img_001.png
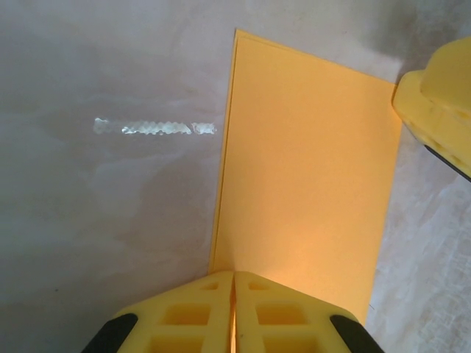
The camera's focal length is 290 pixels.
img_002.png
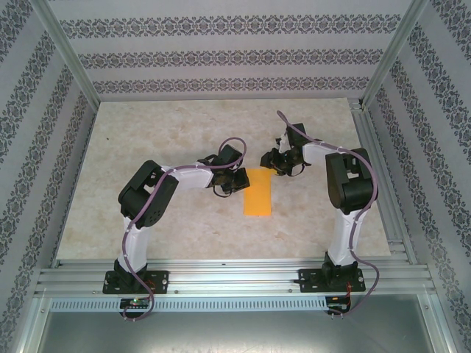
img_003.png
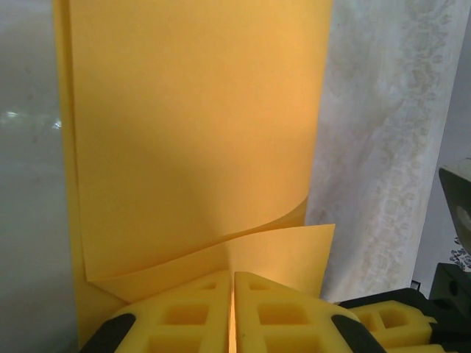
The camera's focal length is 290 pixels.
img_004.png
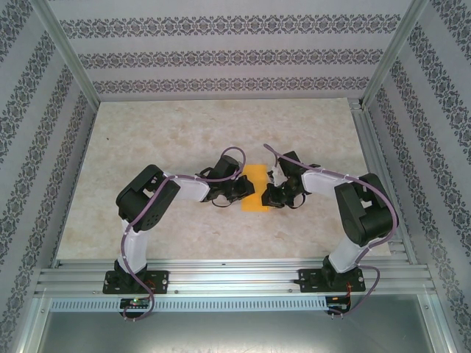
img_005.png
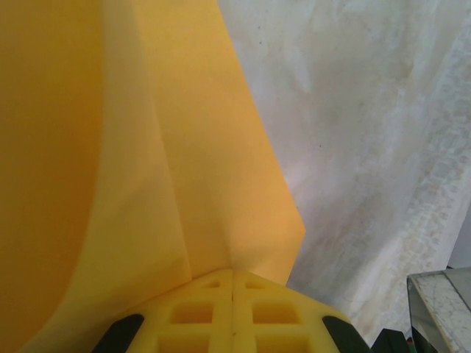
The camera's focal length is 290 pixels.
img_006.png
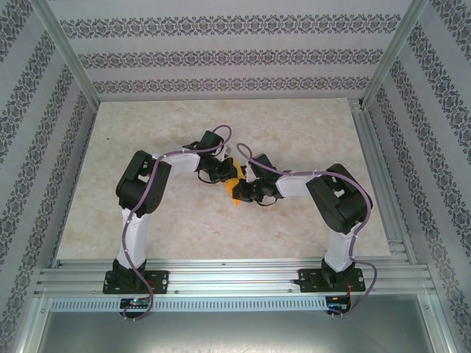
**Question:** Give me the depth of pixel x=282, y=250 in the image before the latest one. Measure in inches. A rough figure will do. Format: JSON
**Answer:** {"value_in": 4}

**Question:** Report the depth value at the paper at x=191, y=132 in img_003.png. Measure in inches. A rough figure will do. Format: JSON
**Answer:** {"value_in": 3}

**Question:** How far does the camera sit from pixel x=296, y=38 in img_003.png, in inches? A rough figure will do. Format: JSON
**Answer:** {"value_in": 4}

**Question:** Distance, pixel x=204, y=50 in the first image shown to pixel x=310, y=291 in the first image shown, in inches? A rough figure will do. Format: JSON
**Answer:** {"value_in": 4}

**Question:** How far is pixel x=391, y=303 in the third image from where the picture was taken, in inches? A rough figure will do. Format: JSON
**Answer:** {"value_in": 4}

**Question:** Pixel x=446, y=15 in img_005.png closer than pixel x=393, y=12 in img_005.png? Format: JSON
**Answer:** {"value": false}

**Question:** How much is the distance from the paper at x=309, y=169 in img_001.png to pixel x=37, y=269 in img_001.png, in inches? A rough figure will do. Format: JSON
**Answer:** {"value_in": 3}

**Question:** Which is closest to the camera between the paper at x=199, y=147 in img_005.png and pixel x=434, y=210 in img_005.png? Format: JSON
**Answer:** {"value": "paper at x=199, y=147 in img_005.png"}

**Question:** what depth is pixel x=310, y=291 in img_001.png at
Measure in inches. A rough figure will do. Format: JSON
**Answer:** {"value_in": 5}

